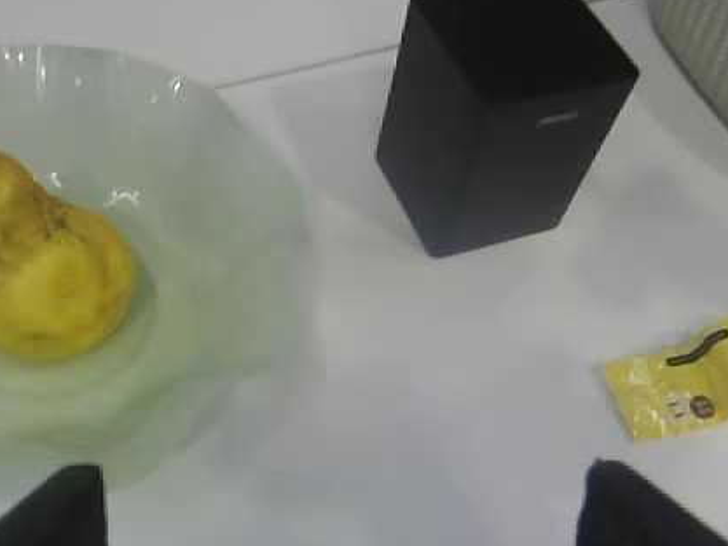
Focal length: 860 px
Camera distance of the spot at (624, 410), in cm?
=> 38.3 cm.
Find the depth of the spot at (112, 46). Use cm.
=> 47.6 cm.
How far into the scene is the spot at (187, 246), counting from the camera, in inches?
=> 15.4 in.
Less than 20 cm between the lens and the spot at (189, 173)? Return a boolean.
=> False
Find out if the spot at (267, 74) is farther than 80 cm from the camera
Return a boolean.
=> False
